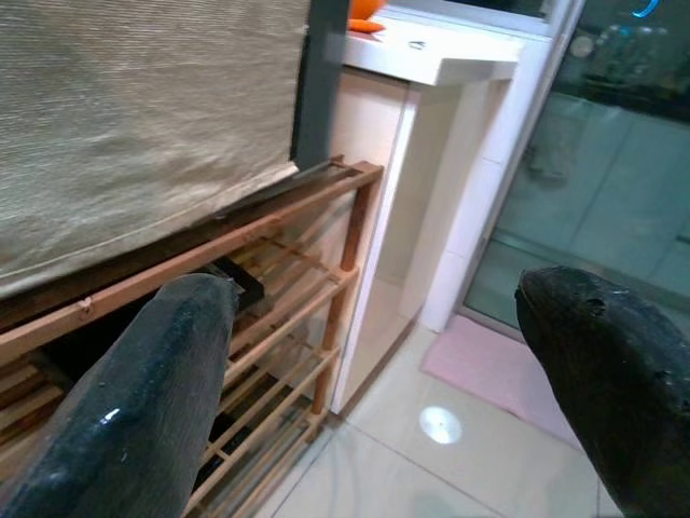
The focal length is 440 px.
Give me the range from the camera to the point at (38, 130). Answer in a sentence.
Answer: I'd estimate 9.2 inches.
Give me the range from the camera to the point at (418, 360). Answer in a sentence.
Answer: I'd estimate 47.1 inches.
Give me the range from the camera to the point at (416, 270). Answer in a sentence.
Answer: I'd estimate 39.6 inches.
Give me the range from the camera to the point at (619, 126). Answer in a sentence.
Answer: I'd estimate 42.4 inches.
Give me the range from the camera to the point at (228, 29). Answer in a sentence.
Answer: I'd estimate 12.5 inches.
Give me the range from the camera to the point at (490, 220). Answer in a sentence.
Answer: I'd estimate 46.1 inches.
From where this photo was taken, how far away is the point at (486, 488)? Answer in a sentence.
Answer: I'd say 35.7 inches.
